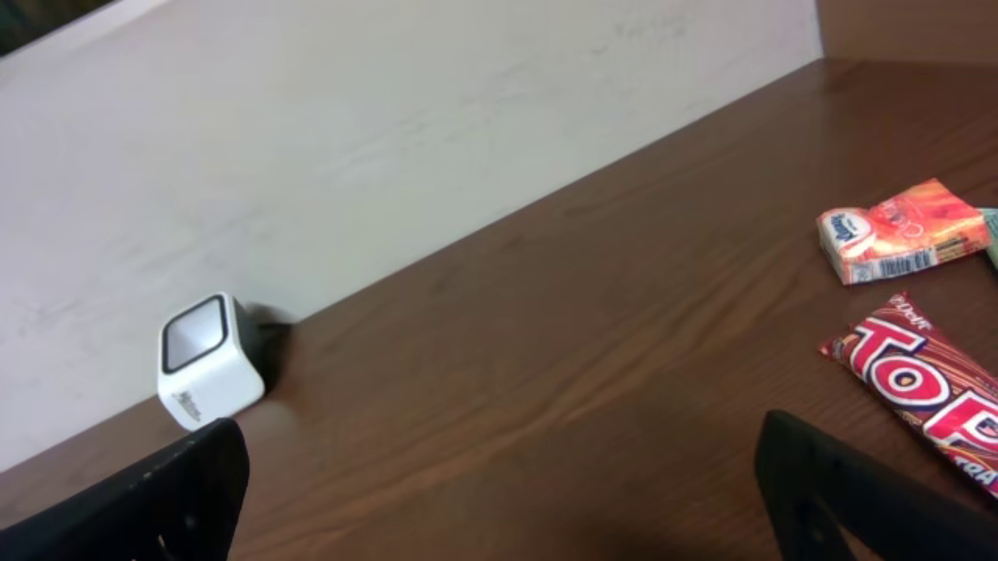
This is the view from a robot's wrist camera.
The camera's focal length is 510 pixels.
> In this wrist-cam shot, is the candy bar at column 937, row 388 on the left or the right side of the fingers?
right
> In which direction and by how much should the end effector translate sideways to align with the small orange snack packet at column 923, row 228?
25.4 cm right
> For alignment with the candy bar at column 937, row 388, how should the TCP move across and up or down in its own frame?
19.9 cm right, then 6.8 cm down
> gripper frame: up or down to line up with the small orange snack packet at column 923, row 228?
down
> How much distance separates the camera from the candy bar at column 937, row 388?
22.6 cm
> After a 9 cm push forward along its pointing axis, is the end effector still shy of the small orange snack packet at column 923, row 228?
yes
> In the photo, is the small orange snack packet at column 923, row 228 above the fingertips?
yes
